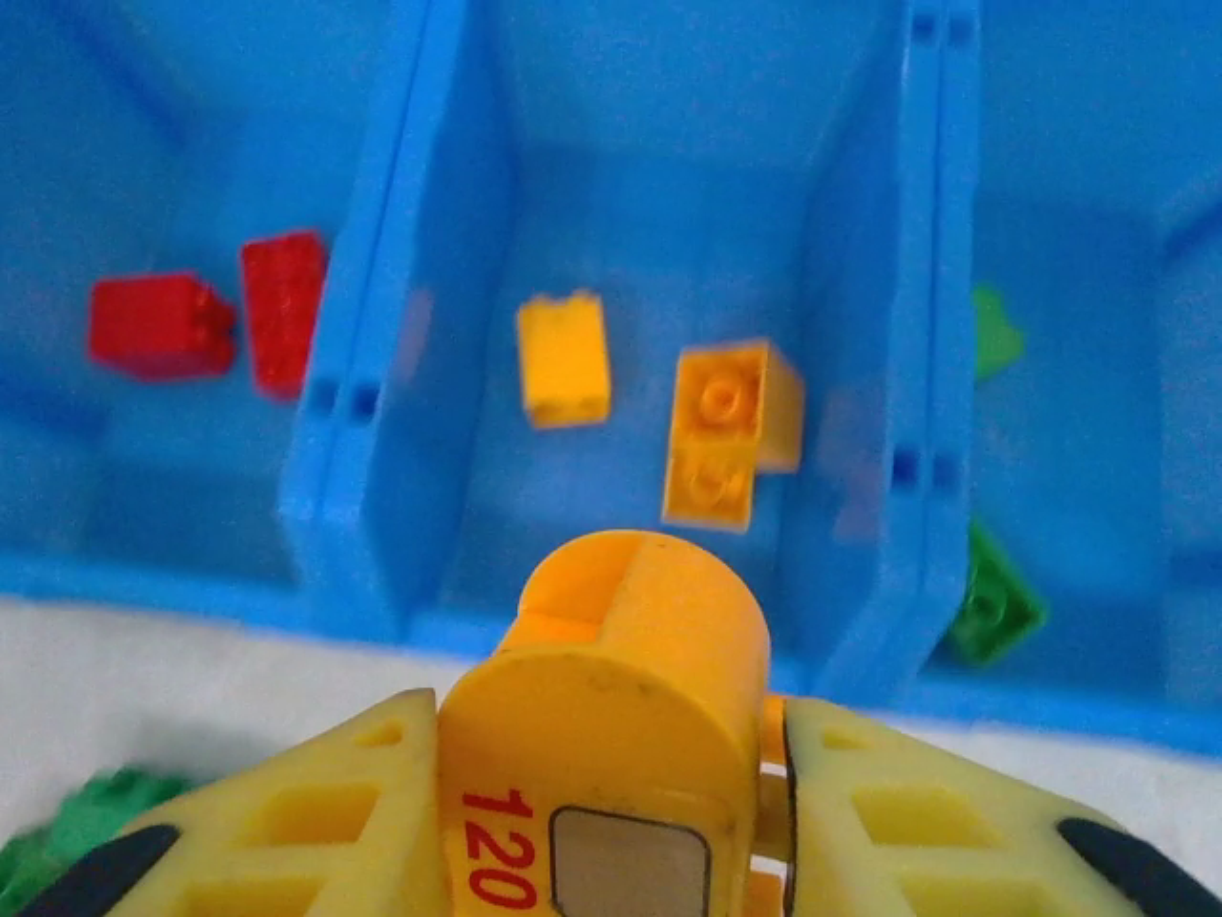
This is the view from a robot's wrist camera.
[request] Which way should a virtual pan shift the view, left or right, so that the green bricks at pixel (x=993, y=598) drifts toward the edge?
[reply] left
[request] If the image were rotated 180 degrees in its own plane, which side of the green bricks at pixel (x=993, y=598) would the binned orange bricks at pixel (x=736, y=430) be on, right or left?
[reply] right
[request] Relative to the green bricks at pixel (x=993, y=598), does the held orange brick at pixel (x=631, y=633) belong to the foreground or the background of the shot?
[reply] the foreground
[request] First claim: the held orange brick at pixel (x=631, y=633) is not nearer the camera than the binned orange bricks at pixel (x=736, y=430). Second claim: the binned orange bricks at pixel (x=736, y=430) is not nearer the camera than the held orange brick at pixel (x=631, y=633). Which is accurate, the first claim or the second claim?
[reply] the second claim
